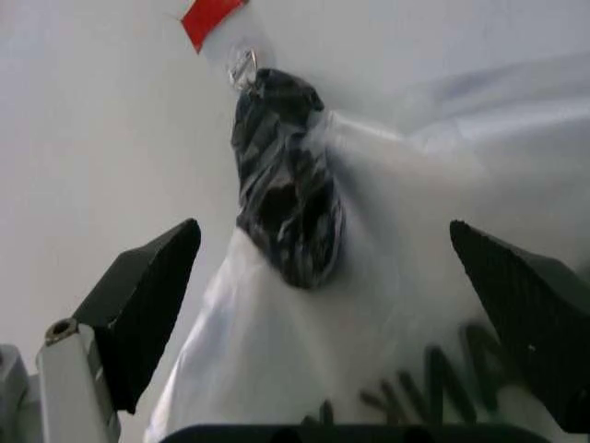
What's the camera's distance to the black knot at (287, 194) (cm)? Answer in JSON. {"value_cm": 16.6}
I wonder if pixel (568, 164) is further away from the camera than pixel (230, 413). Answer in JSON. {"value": false}
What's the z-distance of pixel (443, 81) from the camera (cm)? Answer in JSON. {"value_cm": 17.4}
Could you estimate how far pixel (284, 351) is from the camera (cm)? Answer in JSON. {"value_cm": 19.6}
